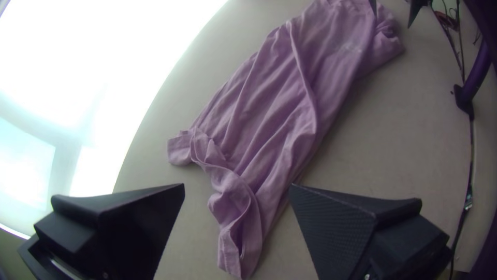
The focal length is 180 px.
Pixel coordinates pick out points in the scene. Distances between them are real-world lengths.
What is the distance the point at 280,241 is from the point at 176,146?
0.266m

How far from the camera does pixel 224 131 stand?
0.298 metres

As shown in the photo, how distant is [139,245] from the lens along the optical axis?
5.7 centimetres

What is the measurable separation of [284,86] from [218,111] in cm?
13.2

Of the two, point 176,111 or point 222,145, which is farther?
point 176,111

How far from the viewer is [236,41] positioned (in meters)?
0.395

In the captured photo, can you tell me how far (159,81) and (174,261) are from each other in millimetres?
547

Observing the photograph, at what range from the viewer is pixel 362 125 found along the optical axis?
0.190m

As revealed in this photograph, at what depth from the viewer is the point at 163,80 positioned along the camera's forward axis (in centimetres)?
52.8

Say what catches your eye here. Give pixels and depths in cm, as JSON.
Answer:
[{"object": "bunched sleeve", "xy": [236, 207], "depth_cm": 21.4}]

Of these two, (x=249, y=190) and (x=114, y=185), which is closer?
(x=249, y=190)

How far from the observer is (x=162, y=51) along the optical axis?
1.938 feet

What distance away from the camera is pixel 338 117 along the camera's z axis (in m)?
0.211

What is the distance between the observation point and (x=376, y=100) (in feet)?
0.612

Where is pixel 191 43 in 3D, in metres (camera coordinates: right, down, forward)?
(-0.150, -0.337, 0.526)

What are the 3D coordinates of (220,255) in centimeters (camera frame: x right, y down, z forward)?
(-2.1, 15.0, 20.5)

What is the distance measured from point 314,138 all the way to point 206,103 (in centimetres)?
23.9

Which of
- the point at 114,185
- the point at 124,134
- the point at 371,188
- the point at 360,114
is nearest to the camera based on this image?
the point at 371,188
